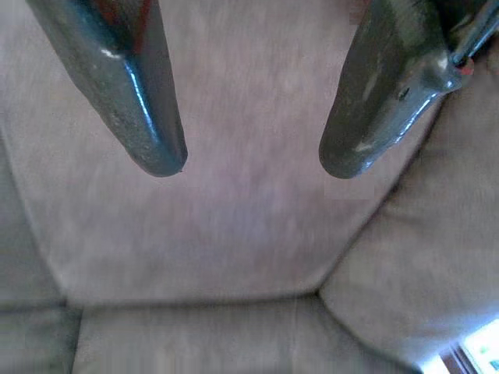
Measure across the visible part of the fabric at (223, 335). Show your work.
True span ≈ 48.5 cm
Edges: (80, 335), (348, 335)
Span in the image = 348 - 80 = 268 px
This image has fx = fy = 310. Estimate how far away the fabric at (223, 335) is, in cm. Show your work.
Depth = focal length × true span / span in the image = 310 × 48.5 / 268 = 56.1 cm
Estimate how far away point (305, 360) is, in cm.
54.1
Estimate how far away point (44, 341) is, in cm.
50.8
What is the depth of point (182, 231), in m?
0.41
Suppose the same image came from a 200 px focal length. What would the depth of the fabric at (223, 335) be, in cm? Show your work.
Depth = focal length × true span / span in the image = 200 × 48.5 / 268 = 36.2 cm
